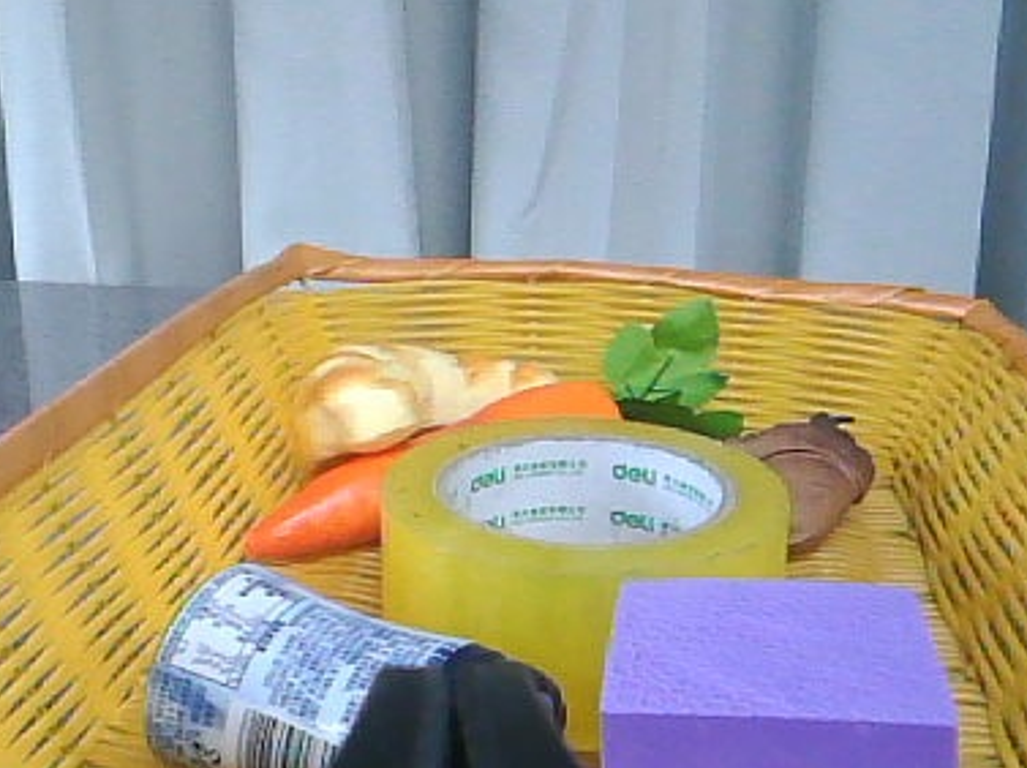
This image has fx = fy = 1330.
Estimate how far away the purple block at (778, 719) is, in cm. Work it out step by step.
Actual size ≈ 6.1 cm
Edge pixels: (603, 711), (960, 728)
Size in pixels = √((960 − 603)² + (728 − 711)²) = 357 px
Depth = focal length × actual size ÷ size in pixels = 1330 × 6.1 ÷ 357 = 22.7 cm
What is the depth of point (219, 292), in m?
0.46
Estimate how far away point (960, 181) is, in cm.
69.0
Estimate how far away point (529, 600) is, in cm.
31.5
